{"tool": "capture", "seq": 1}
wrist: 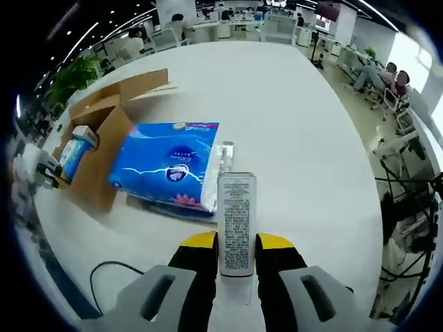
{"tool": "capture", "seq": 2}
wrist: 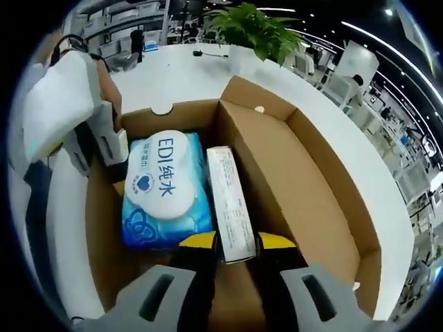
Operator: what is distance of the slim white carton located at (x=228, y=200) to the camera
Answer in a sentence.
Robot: The camera's distance to the slim white carton located at (x=228, y=200) comes out to 11.8 cm.
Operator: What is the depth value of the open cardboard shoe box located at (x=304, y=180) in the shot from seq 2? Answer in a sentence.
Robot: The distance from the camera to the open cardboard shoe box located at (x=304, y=180) in the shot from seq 2 is 15.3 cm.
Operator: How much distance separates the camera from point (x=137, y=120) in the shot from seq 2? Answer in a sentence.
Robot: Point (x=137, y=120) in the shot from seq 2 has a depth from the camera of 14.5 cm.
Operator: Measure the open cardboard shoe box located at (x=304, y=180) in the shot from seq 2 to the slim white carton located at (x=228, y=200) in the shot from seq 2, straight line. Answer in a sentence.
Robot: Between the open cardboard shoe box located at (x=304, y=180) in the shot from seq 2 and the slim white carton located at (x=228, y=200) in the shot from seq 2, the distance is 9.4 cm.
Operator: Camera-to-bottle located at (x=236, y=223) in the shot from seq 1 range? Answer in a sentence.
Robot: The camera sees the bottle located at (x=236, y=223) in the shot from seq 1 at a depth of 9.5 cm.
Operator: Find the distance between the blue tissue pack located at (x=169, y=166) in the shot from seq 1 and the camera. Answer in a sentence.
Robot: The distance between the lens and the blue tissue pack located at (x=169, y=166) in the shot from seq 1 is 13.1 cm.
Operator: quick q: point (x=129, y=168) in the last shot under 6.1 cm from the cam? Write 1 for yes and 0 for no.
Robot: 0
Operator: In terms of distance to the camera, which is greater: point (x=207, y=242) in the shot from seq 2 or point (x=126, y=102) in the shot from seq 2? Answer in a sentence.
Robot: Comparing point (x=207, y=242) in the shot from seq 2 with point (x=126, y=102) in the shot from seq 2, the object at greater depth is point (x=126, y=102) in the shot from seq 2.
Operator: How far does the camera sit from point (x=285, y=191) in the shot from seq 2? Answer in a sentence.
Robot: The camera is separated from point (x=285, y=191) in the shot from seq 2 by 11.8 cm.
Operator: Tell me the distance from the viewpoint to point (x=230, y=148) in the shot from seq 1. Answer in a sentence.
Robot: From the lens, point (x=230, y=148) in the shot from seq 1 is about 21.4 cm away.
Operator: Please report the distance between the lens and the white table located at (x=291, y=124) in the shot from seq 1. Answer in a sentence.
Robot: From the look of it, the white table located at (x=291, y=124) in the shot from seq 1 is 24.2 cm from the camera.
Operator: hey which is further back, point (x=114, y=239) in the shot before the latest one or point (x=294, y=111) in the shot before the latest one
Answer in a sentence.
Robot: Checking point (x=114, y=239) in the shot before the latest one against point (x=294, y=111) in the shot before the latest one, the farther from the camera turns out to be point (x=294, y=111) in the shot before the latest one.
